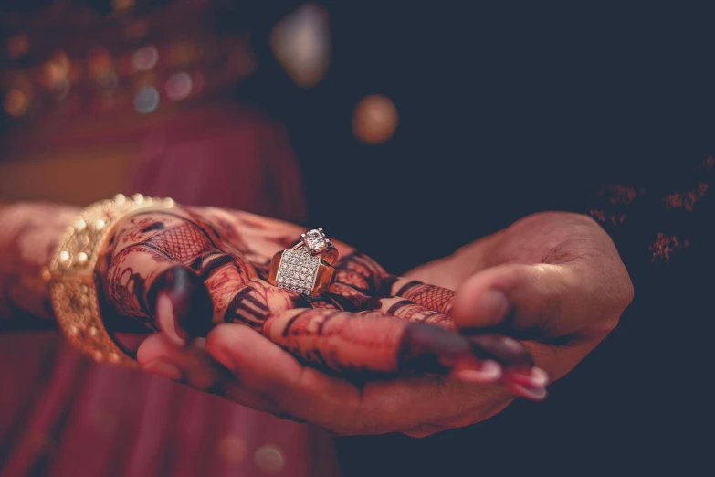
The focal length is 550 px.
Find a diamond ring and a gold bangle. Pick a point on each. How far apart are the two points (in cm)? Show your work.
Diamond ring: at (305, 265), depth ≈ 17.8 cm
Gold bangle: at (82, 276), depth ≈ 20.3 cm
Offset in the image plane ≈ 8.4 cm
Depth offset = 20.3 − 17.8 = 2.5 cm
Distance = √(offset in the image plane² + depth offset²) = √(8.4² + 2.5²) = 8.8 cm
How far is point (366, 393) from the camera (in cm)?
15.2
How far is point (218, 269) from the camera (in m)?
0.170
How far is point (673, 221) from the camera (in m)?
0.173
